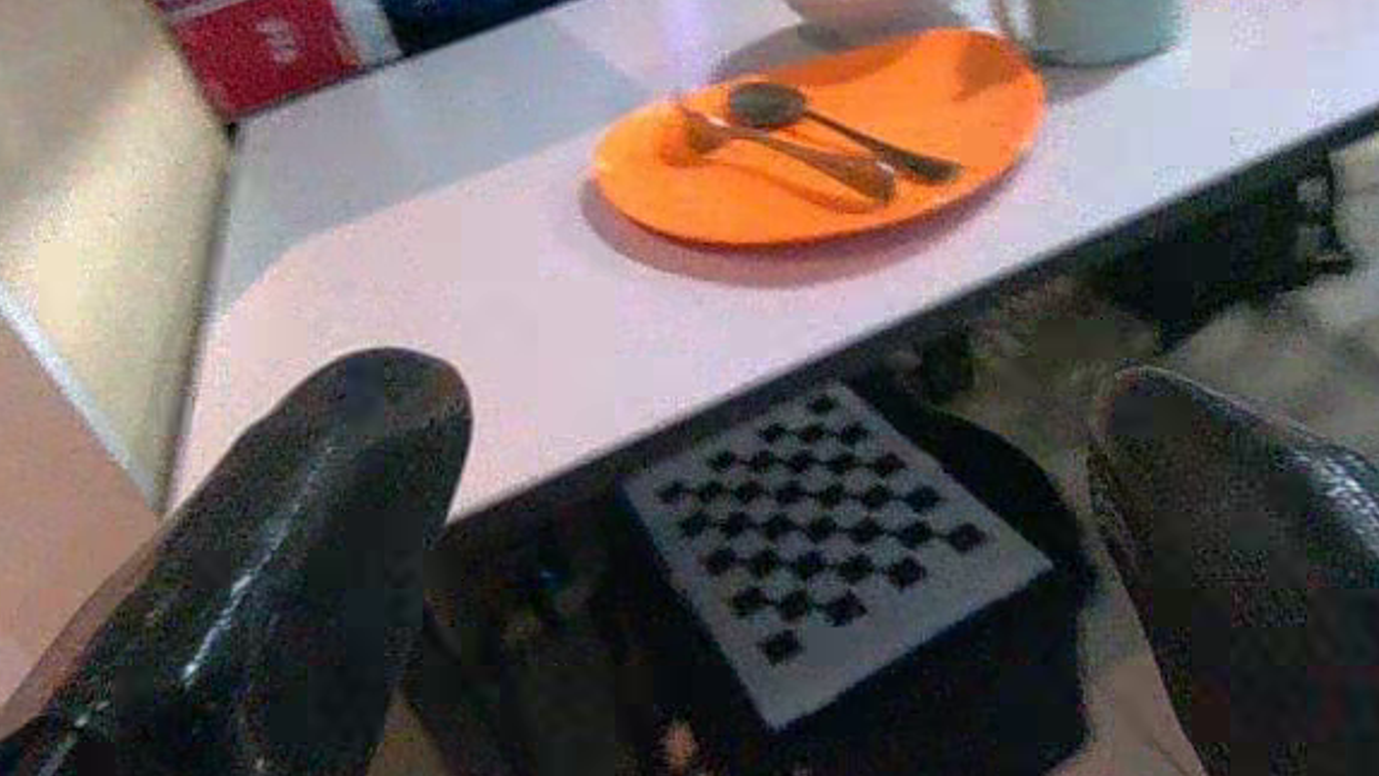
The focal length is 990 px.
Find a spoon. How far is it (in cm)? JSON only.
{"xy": [765, 104], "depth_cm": 53.2}
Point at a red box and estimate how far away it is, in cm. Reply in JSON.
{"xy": [263, 44], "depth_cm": 86.0}
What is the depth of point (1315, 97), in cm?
42.0
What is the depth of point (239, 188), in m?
0.68
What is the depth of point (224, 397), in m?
0.43
